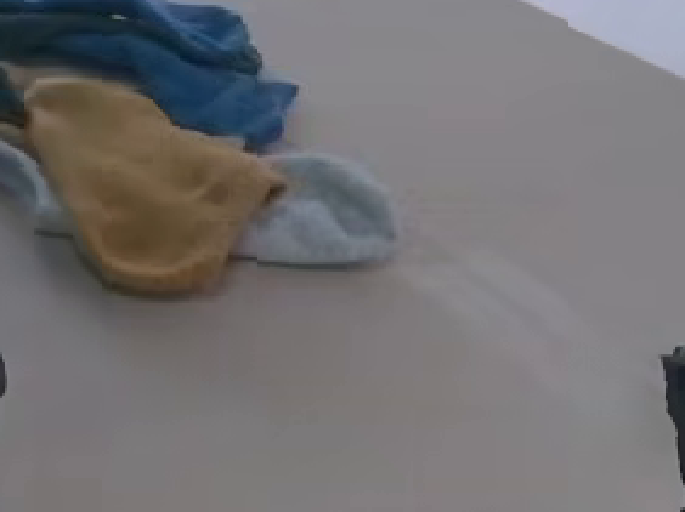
<question>closer one? the point at (134,343) / the point at (562,285)</question>
<answer>The point at (134,343)</answer>
<question>From the camera, how far is the point at (227,95)? Round it.</question>
<answer>Roughly 0.50 meters</answer>
<question>Give me the depth of the point at (372,168). Round it.</question>
<answer>Roughly 0.49 meters</answer>
<question>Based on this photo, what's the distance between the point at (227,95) and the point at (372,168)? Round it.</question>
<answer>Roughly 0.09 meters</answer>
<question>Tell me how far into the scene the point at (117,243) sits, measured from the camera. Round it.</question>
<answer>Roughly 0.36 meters</answer>
